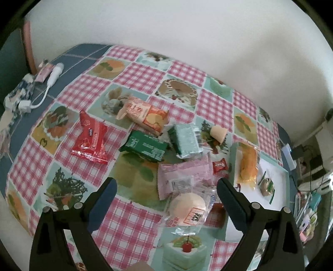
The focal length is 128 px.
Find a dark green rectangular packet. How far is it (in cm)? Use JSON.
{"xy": [144, 148], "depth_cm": 22.0}
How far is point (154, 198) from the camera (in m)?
0.210
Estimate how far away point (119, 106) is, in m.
0.279
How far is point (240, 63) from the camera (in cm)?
35.5
